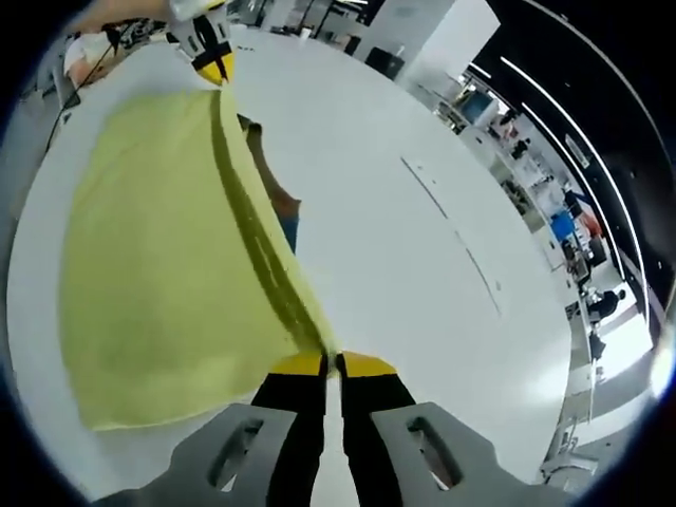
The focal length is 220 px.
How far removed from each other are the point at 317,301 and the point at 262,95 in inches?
13.43

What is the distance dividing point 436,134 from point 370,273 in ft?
1.920

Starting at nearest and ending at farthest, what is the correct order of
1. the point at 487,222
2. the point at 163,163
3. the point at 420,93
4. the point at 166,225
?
the point at 166,225, the point at 163,163, the point at 487,222, the point at 420,93

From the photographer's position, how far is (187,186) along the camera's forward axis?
0.148 metres

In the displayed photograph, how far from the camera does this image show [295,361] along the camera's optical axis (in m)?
0.097

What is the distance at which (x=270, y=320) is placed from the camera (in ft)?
0.421

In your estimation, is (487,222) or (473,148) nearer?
(487,222)

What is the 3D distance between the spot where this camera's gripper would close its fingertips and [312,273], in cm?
6.2

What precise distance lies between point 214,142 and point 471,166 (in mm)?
667

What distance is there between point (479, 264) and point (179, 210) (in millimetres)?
358

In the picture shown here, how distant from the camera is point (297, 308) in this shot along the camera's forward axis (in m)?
0.138

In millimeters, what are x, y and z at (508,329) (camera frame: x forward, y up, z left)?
(240, -109, -257)

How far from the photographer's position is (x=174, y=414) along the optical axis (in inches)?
3.05

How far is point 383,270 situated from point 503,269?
0.279 meters

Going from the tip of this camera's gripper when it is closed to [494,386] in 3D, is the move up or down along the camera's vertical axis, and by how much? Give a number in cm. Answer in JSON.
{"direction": "down", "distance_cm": 10.1}

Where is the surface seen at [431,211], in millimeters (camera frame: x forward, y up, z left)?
(285, 59, -136)

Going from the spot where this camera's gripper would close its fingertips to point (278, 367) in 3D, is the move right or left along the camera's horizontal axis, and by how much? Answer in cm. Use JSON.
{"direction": "left", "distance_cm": 3.6}

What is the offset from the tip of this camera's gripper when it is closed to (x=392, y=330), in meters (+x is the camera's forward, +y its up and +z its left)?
(0.041, -0.005, -0.036)

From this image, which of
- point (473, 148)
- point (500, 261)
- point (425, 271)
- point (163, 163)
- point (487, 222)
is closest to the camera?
point (163, 163)

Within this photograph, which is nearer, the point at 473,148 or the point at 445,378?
the point at 445,378

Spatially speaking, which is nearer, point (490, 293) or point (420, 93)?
point (490, 293)

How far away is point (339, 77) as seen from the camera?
1.657 feet

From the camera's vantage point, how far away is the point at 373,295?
0.179 meters

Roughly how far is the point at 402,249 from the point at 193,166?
216 millimetres

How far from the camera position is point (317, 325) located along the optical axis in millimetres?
134

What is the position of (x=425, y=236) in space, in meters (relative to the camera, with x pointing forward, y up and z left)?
(0.249, 0.022, -0.109)

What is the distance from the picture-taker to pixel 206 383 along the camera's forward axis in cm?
9.5
